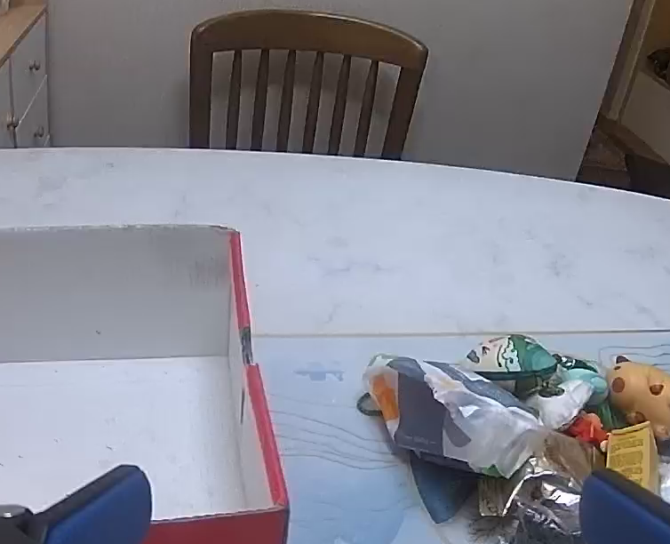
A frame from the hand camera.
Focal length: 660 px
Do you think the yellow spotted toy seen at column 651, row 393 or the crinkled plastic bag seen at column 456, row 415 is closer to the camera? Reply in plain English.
Looks like the crinkled plastic bag.
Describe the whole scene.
A white marbled table with a light blue patterned surface at the front holds an empty box with a white inside and red edges on the left. On the right is a jumbled heap that includes a crumpled plastic bag, a tan toy with brown spots, a small yellow box and some shiny silver wrapping. A wooden chair with a slatted back stands behind the table against a plain wall, and two blue gripper fingers reach in from the bottom.
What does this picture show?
It shows a pale table with an open, red-edged box on the left and a pile of mixed small items on the right, with blue gripper fingers at the bottom edge.
